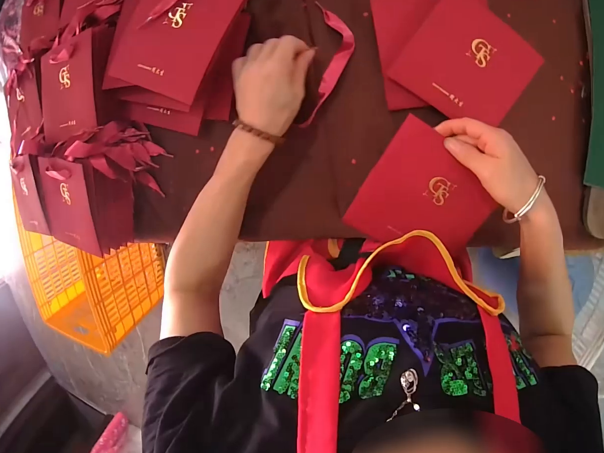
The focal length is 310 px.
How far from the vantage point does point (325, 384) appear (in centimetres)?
16.6

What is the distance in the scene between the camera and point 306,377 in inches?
6.75

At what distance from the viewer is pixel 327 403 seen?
0.512 feet

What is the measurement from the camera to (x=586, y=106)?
9.84 inches

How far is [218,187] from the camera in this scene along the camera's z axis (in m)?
0.302

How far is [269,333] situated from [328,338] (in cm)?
4.8

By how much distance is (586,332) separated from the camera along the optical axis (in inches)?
20.50

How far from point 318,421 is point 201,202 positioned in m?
0.234

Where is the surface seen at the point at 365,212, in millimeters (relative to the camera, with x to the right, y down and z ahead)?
(70, -16, 331)

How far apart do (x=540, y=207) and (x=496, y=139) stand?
0.075 meters

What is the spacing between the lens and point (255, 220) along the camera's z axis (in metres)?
0.405

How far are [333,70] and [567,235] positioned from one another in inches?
15.55

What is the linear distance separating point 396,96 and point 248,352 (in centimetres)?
29.3

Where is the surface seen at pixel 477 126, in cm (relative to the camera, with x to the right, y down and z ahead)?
(15.6, -9.5, 23.5)

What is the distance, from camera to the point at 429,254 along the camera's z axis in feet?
0.851

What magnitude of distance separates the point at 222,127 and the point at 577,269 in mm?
819

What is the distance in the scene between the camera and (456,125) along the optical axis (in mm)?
253

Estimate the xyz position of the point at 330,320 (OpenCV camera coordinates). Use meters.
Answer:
(0.018, 0.064, 0.200)
